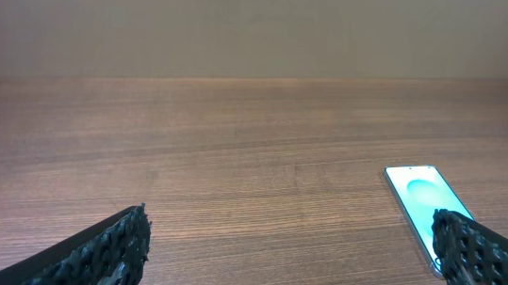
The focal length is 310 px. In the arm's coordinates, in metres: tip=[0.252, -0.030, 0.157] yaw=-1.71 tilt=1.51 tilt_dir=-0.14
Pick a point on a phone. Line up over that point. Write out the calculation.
Phone: pixel (423, 191)
Going straight down, the gripper lands: below the image
Gap right in the image ≈ 0.159 m
Gap up in the image ≈ 0.201 m
Image right, in the arm's axes = (cos(yaw), sin(yaw)) = (cos(-1.71), sin(-1.71)) = (-0.139, -0.990)
Image up, in the arm's axes = (-sin(yaw), cos(yaw)) = (0.990, -0.139)
Move = gap right × image right + gap up × image up = 0.159 × (-0.139, -0.990) + 0.201 × (0.990, -0.139) = (0.177, -0.185) m
New position = tip + move = (0.252, -0.030) + (0.177, -0.185) = (0.429, -0.215) m
Length of the move = √(0.177² + (-0.185)²) = 0.256 m
Lined up before the move (within 0.02 m)? 0.256 ≥ 0.02, so no
